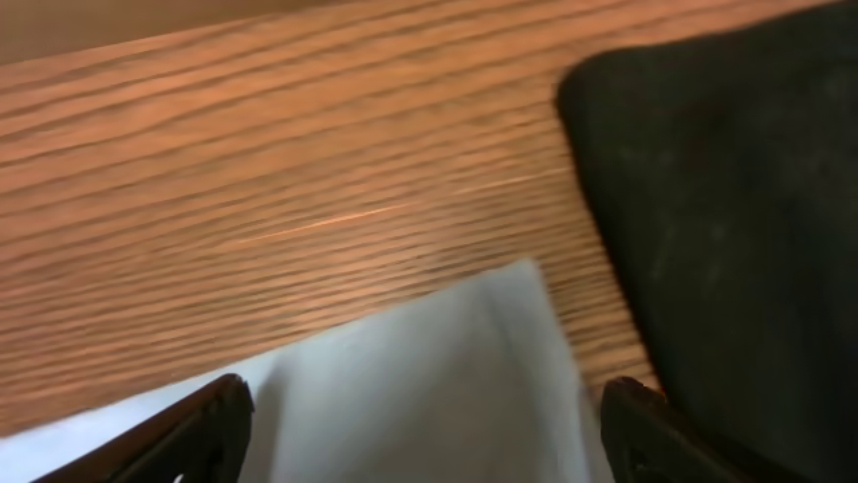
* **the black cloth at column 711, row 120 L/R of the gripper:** right
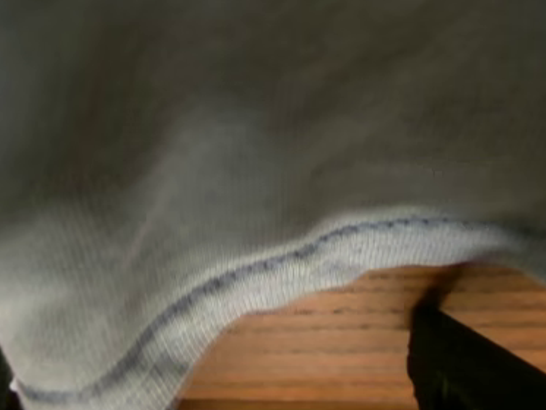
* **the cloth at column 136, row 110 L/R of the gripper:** left
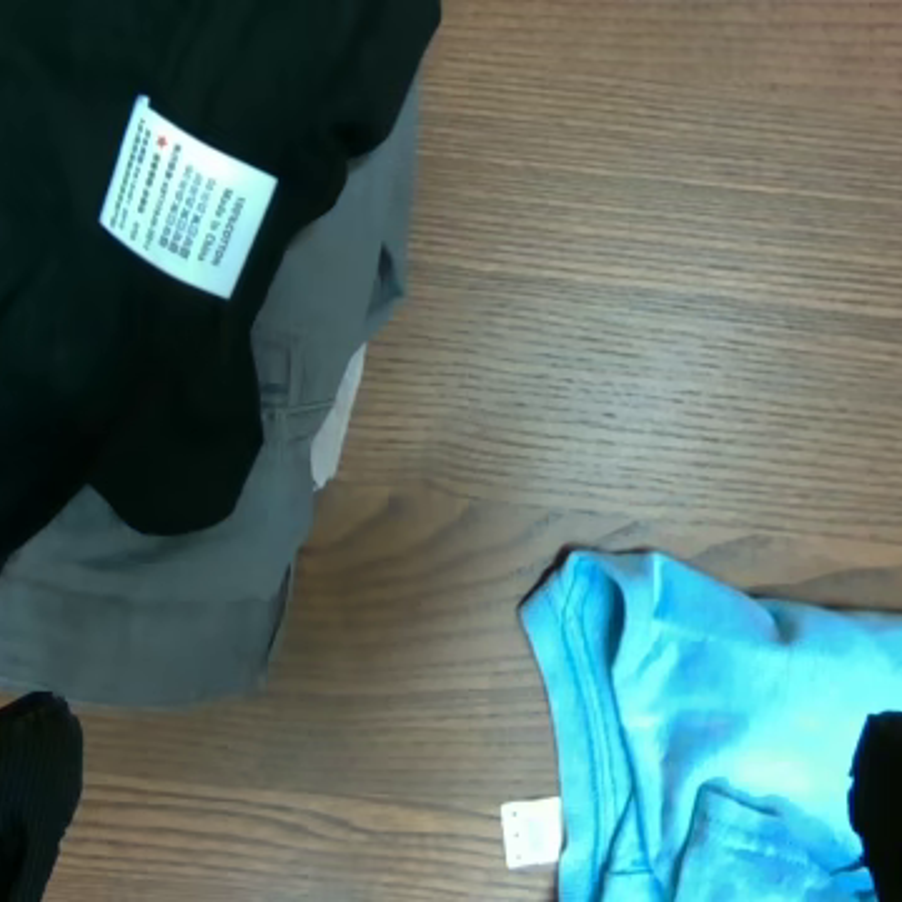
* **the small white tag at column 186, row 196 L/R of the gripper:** left
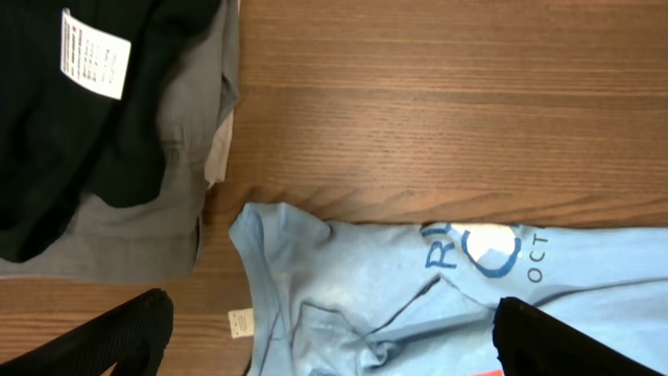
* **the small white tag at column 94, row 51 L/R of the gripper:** left
